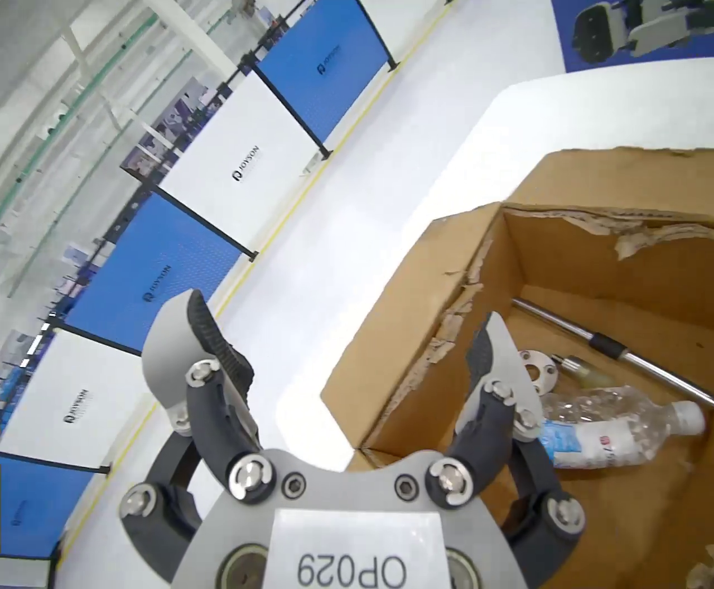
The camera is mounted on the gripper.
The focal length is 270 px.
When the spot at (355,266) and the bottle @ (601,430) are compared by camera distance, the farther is the spot at (355,266).
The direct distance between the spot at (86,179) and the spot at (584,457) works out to 881 centimetres.
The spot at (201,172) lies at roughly 231 centimetres from the camera.
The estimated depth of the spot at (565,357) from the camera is 31 centimetres.
